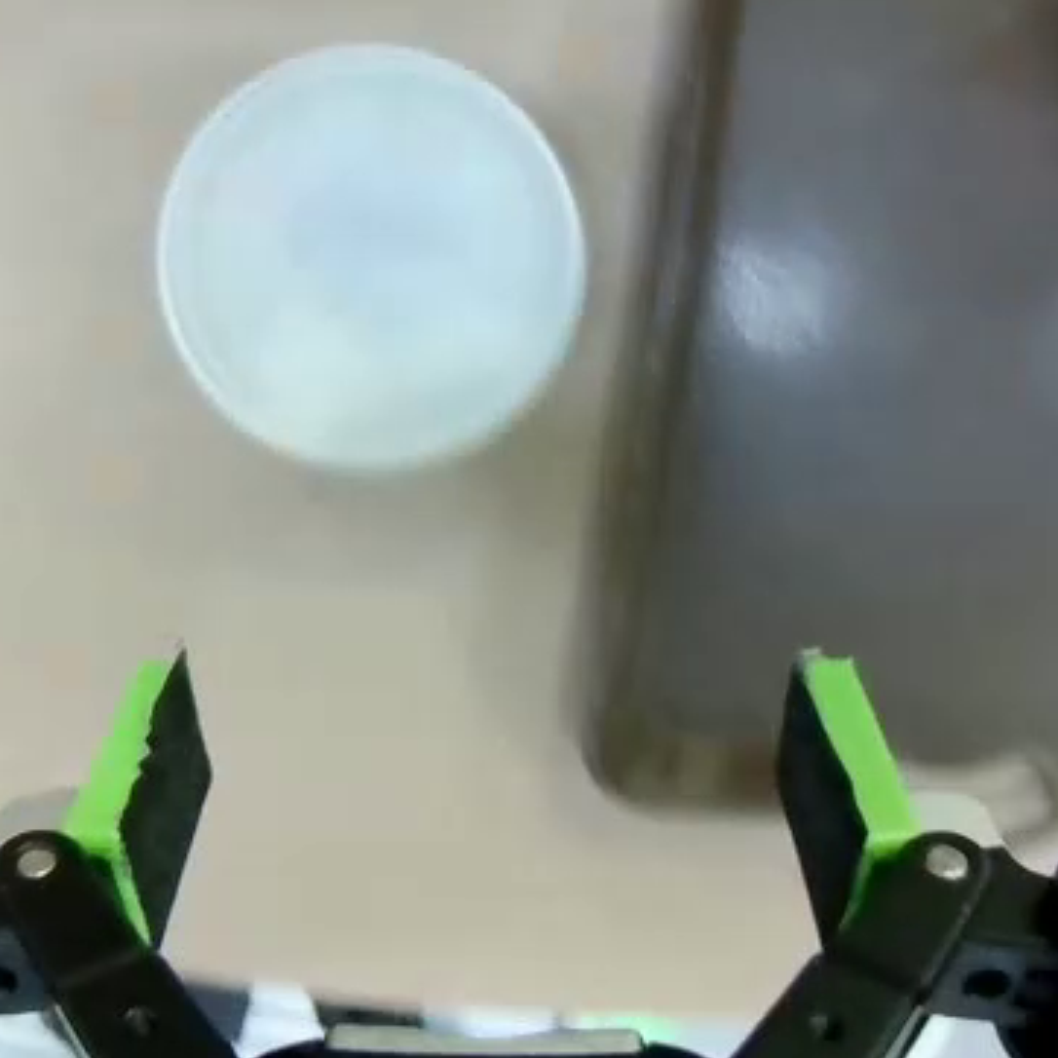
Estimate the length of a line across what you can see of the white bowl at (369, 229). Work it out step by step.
Physical span ≈ 12.3 cm
Edge pixels: (372, 48), (372, 469)
Span in pixels = 469 − 48 = 421 px
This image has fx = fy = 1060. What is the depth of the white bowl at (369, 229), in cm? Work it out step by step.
Depth = focal length × physical span / span in pixels = 1060 × 12.3 / 421 = 31.0 cm
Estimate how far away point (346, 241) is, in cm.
31.9
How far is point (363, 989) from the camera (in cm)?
37.5
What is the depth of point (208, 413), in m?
0.33
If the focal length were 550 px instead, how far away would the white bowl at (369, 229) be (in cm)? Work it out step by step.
Depth = focal length × physical span / span in pixels = 550 × 12.3 / 421 = 16.1 cm
